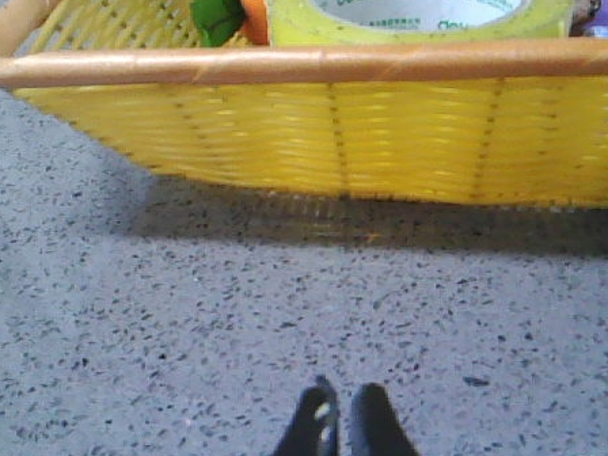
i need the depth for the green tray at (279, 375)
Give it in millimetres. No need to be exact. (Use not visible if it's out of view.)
not visible

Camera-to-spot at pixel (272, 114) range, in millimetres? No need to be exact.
around 198 millimeters

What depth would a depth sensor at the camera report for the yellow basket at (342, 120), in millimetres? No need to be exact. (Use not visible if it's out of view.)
around 196 millimeters

